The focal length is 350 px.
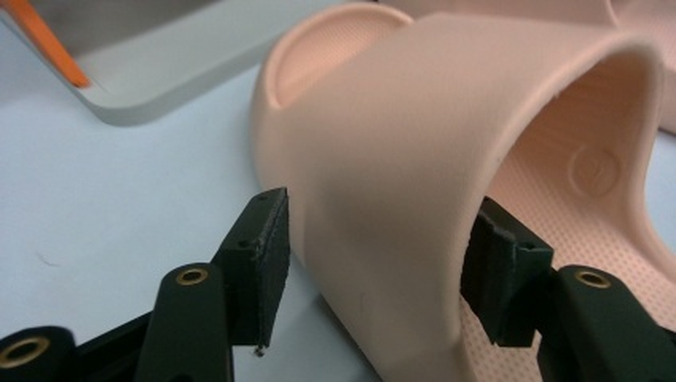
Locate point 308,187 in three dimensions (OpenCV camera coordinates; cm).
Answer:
(-0.8, -0.1, 9.9)

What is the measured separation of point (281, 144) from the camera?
0.376 feet

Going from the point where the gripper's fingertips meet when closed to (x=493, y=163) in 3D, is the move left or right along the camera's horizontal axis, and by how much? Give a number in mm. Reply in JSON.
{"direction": "right", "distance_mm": 19}

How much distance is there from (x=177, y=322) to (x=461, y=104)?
6.6 cm

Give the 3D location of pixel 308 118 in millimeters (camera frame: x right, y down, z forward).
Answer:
(-9, -22, 103)

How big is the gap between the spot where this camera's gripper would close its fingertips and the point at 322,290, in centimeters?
3.1

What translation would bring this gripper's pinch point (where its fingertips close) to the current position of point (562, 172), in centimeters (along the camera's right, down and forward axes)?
(6.6, -1.4, 0.2)

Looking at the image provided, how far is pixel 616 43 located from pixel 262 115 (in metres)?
0.11

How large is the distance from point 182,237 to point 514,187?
0.13 m

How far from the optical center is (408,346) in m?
0.08

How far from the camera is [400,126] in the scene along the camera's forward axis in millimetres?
79

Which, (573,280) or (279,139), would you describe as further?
(279,139)

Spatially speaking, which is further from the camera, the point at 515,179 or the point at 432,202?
the point at 515,179

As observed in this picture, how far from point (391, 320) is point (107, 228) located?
12.0 cm

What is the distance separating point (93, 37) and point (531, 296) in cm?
24.7

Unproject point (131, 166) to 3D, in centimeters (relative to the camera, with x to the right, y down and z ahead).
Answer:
(-9.4, -1.1, 15.6)

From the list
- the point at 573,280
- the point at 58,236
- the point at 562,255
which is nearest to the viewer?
the point at 573,280

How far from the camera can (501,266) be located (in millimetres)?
71

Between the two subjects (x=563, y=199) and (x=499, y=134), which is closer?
(x=499, y=134)

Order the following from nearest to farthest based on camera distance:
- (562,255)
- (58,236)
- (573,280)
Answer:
(573,280) → (562,255) → (58,236)

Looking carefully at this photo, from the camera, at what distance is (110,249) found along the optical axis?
0.434 feet

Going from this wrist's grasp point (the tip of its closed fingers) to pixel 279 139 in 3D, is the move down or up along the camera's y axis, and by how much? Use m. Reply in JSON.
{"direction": "up", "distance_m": 0.025}

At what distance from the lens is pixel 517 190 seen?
0.13m

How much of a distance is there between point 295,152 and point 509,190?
0.266ft

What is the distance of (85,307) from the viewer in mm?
119

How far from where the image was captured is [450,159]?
6.9 cm

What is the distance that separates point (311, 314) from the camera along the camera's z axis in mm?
121
